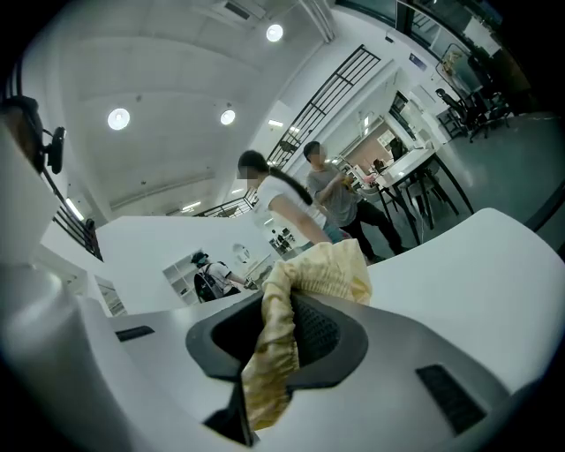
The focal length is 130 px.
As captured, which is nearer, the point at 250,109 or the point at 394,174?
the point at 394,174

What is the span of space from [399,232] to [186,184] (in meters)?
8.224

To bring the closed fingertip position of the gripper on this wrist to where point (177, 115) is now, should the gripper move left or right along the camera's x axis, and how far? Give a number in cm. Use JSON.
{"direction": "left", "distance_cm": 340.1}

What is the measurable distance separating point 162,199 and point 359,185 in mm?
9152

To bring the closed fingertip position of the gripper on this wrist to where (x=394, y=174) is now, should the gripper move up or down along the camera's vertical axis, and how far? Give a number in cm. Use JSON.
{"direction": "up", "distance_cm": 55.7}

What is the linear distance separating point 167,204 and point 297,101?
7.862 metres

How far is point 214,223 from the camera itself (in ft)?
11.748

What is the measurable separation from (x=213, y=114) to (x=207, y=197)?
18.009 ft

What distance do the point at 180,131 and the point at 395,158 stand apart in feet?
21.639

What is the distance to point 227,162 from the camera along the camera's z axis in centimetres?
650.2

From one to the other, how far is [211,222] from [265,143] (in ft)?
19.364

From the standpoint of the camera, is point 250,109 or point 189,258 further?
point 250,109

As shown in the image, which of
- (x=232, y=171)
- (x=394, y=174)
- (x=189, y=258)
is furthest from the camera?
(x=232, y=171)

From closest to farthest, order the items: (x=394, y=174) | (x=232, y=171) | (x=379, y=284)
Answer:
1. (x=379, y=284)
2. (x=394, y=174)
3. (x=232, y=171)

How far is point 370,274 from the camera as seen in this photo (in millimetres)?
399

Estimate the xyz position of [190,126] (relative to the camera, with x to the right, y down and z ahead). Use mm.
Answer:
(-3276, -3526, 3696)

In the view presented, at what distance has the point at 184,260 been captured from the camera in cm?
249.7

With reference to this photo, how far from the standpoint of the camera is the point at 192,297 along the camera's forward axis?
88.42 inches

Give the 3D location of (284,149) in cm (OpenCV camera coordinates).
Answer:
(19.2, -301.7, 507.4)

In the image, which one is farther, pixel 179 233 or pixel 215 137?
pixel 215 137

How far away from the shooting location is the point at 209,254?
299.7 cm

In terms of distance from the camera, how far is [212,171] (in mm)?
6530

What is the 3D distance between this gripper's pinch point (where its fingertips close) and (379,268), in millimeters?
460

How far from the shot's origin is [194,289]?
234.3 centimetres

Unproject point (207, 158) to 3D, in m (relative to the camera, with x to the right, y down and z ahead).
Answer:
(-3.438, -3.089, 5.567)

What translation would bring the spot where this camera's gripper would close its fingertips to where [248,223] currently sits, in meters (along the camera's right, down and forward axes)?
(-1.048, -0.031, 4.291)

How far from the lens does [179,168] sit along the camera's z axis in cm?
497.9
